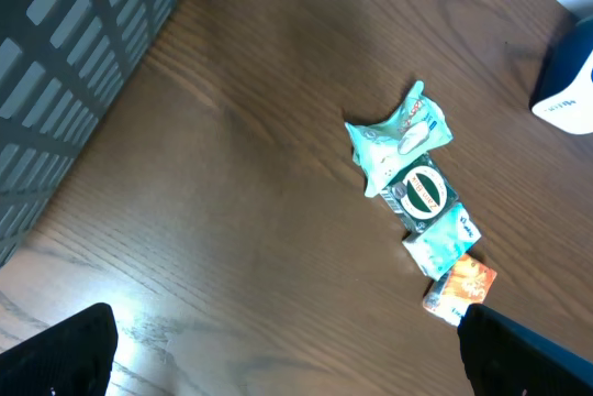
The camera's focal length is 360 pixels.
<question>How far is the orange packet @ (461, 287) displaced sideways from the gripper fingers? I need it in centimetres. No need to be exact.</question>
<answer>right by 19 cm</answer>
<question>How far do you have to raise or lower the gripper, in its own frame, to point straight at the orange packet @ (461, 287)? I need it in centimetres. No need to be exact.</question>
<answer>down by 18 cm</answer>
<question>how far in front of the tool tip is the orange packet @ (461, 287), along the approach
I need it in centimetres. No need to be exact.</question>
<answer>23 cm</answer>
